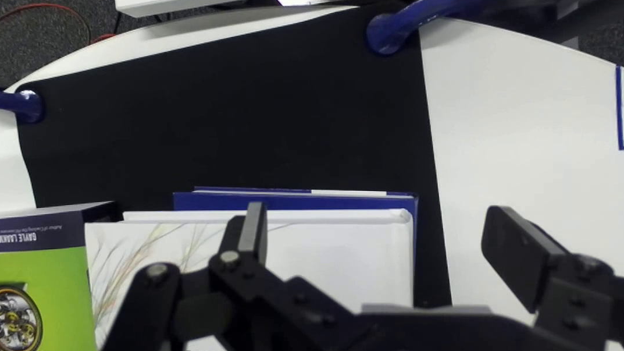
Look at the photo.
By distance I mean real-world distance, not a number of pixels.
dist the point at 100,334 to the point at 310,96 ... 8.6 inches
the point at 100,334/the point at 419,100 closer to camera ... The point at 100,334
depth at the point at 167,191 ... 13.9 inches
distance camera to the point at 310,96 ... 12.5 inches
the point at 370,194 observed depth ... 12.4 inches
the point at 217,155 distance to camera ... 13.4 inches
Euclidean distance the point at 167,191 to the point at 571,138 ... 12.7 inches
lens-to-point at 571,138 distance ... 11.3 inches
